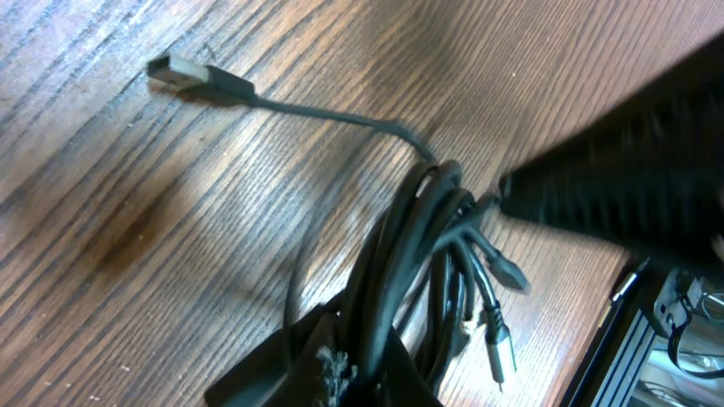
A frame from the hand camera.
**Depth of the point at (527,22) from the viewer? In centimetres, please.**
In this image, the depth of the point at (527,22) is roughly 20.8cm.

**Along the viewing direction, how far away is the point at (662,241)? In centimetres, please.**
The range from the camera to the point at (662,241) is 11.4cm.

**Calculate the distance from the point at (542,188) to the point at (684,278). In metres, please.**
Straight-line distance, the point at (542,188) to the point at (684,278): 0.284m.

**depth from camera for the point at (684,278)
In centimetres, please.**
The depth of the point at (684,278) is 30.3cm.

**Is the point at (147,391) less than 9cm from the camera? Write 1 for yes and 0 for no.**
0

